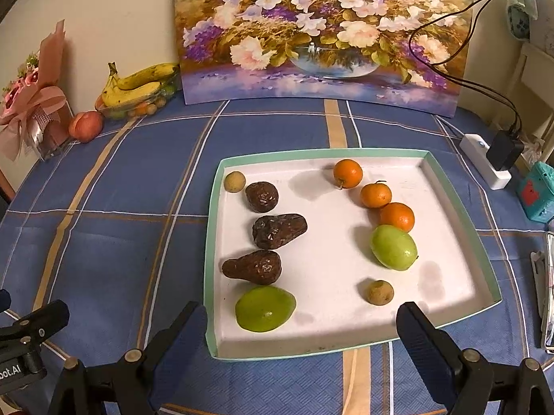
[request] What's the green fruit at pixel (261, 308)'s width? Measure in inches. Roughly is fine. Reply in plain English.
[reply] The breadth of the green fruit at pixel (261, 308) is about 2in.
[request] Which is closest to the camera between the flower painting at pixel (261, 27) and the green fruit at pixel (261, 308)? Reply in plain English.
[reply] Comparing the flower painting at pixel (261, 27) and the green fruit at pixel (261, 308), the smaller distance from the camera belongs to the green fruit.
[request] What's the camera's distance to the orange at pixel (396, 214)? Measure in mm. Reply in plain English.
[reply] In this image, the depth of the orange at pixel (396, 214) is roughly 244mm.
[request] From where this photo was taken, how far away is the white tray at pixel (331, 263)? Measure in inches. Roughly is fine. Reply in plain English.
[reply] Relative to the camera, the white tray at pixel (331, 263) sits at a depth of 10in.
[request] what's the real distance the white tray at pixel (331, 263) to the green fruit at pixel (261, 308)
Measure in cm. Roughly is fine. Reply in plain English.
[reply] The distance from the white tray at pixel (331, 263) to the green fruit at pixel (261, 308) is 9cm.
